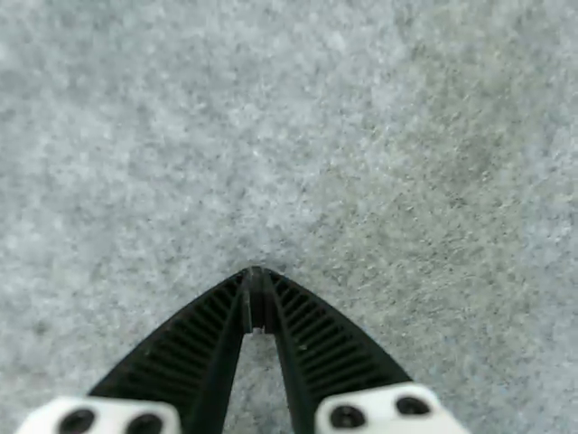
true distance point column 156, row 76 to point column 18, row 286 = 7 cm
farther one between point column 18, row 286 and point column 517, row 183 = point column 517, row 183
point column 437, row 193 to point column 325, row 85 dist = 5 cm
